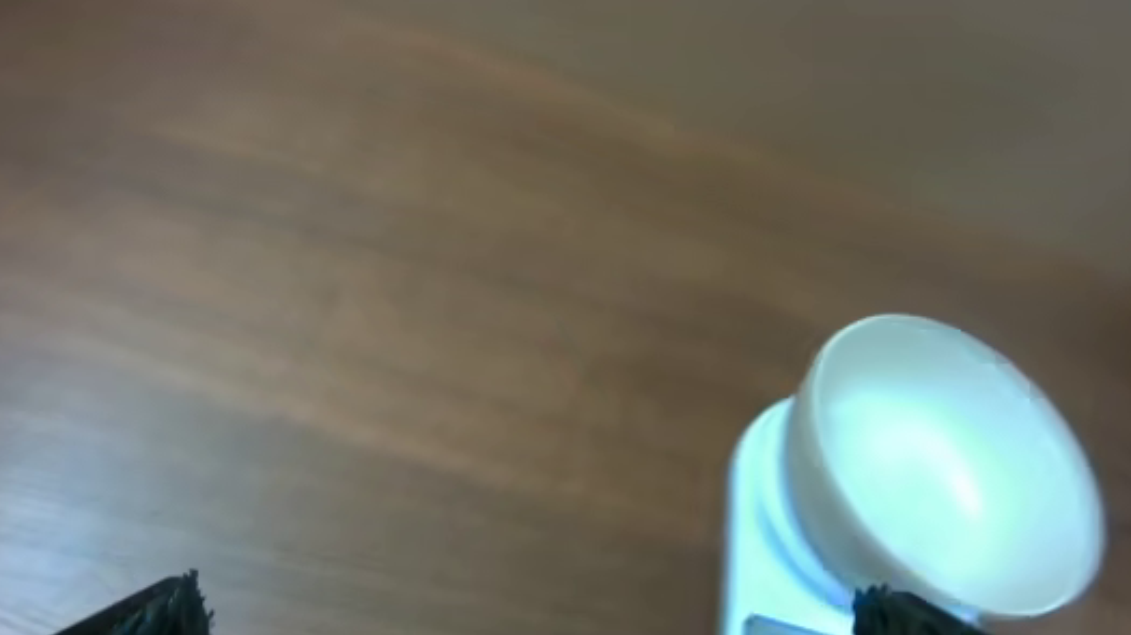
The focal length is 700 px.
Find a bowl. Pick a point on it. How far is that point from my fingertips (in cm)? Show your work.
Where the fingertips would meet: pixel (542, 621), depth ≈ 9.5 cm
Bowl: pixel (946, 504), depth ≈ 41.6 cm
Forward = object depth - fingertip depth = 41.6 - 9.5 = 32.1 cm
Right of the fingertips ≈ 23.9 cm
Down from the fingertips ≈ 4.5 cm
Total distance = √(forward² + right² + down²) = √(32.1² + 23.9² + 4.5²) = 40.3 cm
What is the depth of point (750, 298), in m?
0.53
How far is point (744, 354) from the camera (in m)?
0.49
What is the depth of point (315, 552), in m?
0.35
